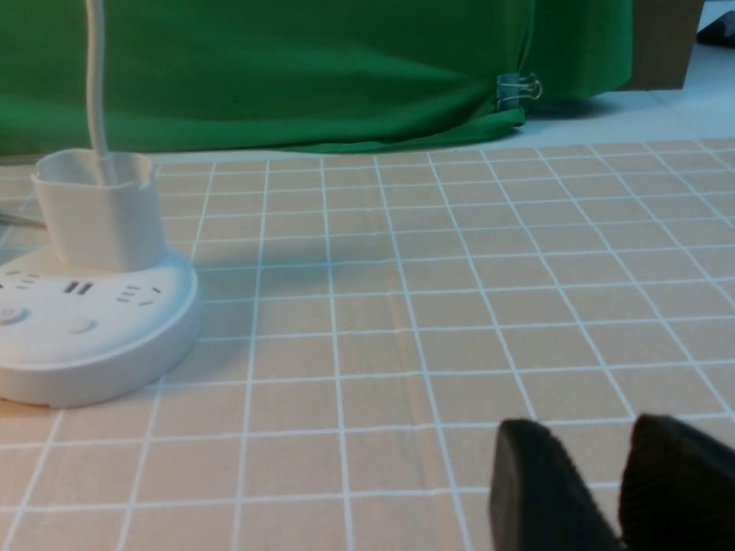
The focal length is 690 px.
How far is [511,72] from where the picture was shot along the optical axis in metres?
0.629

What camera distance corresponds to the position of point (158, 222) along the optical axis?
1.326ft

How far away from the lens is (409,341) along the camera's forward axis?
401mm

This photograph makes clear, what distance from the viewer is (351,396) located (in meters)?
0.361

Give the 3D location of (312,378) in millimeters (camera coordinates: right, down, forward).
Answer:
(-30, 56, 372)

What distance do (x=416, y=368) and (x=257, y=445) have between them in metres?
0.099

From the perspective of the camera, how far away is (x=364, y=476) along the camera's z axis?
317 mm

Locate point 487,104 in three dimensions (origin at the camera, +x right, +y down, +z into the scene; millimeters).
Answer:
(108, -155, 641)

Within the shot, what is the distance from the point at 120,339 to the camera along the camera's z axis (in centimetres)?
35.3

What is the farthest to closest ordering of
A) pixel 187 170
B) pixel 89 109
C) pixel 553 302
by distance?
pixel 187 170, pixel 553 302, pixel 89 109

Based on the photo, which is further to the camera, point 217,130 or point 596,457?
point 217,130

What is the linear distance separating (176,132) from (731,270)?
45.3cm

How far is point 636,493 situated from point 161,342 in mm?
296

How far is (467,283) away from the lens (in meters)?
0.452

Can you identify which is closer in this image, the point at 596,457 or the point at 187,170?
the point at 596,457

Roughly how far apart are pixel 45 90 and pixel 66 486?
39.9cm

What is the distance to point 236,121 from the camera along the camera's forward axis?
627 millimetres

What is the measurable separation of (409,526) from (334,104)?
16.71 inches

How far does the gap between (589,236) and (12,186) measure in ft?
1.503

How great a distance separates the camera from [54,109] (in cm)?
59.2

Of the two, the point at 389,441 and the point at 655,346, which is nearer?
the point at 389,441

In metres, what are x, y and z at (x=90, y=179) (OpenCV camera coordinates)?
(-0.160, -0.056, 0.397)

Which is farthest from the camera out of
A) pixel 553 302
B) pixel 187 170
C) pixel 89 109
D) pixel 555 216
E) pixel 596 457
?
pixel 187 170
